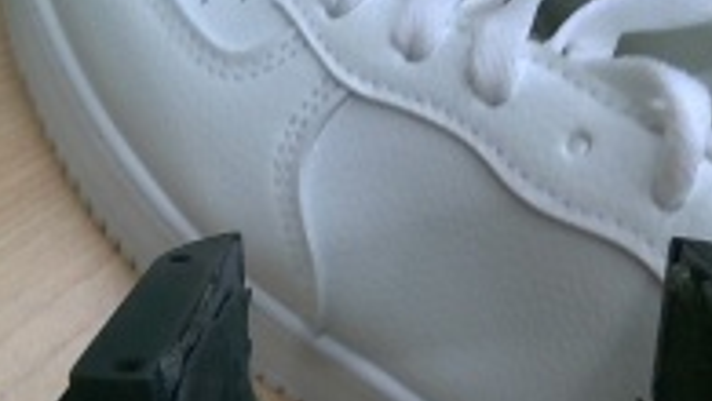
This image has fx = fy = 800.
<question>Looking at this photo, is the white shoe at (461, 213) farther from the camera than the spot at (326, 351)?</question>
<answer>no</answer>
